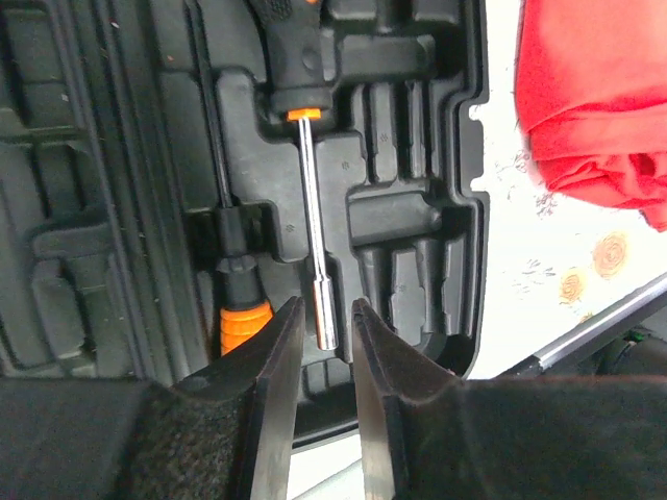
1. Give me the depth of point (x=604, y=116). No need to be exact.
Somewhere near 213 mm.
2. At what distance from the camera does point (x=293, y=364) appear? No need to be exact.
Approximately 111 mm.
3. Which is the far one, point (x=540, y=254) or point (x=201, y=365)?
Looks like point (x=540, y=254).
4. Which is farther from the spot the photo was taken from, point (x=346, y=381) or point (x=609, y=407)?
The more distant is point (x=346, y=381).
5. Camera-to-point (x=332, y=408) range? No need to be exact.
Around 206 mm.
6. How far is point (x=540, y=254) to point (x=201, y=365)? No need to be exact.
Somewhere around 214 mm.
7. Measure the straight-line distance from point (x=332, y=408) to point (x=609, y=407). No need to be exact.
roughly 186 mm
